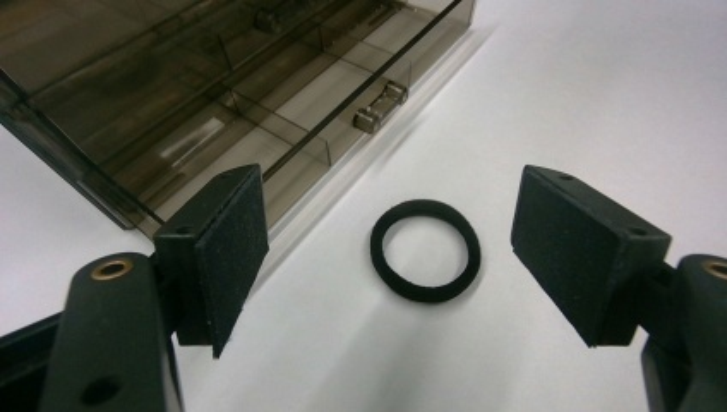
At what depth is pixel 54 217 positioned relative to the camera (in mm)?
182

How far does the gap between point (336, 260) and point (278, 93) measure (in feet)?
0.37

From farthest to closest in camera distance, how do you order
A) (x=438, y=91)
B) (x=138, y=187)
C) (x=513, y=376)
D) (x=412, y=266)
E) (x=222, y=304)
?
(x=438, y=91) → (x=138, y=187) → (x=412, y=266) → (x=513, y=376) → (x=222, y=304)

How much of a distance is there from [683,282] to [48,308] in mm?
209

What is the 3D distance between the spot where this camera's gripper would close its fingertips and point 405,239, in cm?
5.4

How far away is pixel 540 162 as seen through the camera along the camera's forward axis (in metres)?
0.18

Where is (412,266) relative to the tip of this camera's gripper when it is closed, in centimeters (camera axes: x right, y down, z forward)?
(1.0, 2.3, 4.4)

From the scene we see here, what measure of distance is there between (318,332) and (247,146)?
0.11 metres

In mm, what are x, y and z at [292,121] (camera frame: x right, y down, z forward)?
(-40, -48, 207)

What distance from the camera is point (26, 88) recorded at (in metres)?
0.12

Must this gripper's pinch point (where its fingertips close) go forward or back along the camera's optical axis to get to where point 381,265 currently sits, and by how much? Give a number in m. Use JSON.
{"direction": "forward", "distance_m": 0.042}

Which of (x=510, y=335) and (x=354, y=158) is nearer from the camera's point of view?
(x=510, y=335)

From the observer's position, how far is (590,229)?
2.86 inches

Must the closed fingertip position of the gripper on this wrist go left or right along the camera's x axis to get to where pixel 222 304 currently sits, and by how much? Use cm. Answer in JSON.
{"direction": "left", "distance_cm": 3.8}

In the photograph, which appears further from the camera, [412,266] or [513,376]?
[412,266]

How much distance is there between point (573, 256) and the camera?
0.255ft

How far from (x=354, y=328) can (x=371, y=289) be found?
0.68 inches

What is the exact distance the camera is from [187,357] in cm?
14.0

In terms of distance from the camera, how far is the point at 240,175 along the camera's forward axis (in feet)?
0.29

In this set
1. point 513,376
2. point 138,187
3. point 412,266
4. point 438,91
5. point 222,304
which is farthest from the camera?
point 438,91

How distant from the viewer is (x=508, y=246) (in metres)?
0.16

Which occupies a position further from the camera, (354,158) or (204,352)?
(354,158)

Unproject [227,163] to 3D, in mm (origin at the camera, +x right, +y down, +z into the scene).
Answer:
(-71, -22, 192)

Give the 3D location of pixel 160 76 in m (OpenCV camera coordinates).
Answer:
(-0.084, -0.054, 0.153)

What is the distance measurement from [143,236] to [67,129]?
56 mm

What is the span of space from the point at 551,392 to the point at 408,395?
49mm

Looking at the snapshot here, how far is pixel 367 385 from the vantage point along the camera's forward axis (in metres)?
0.13
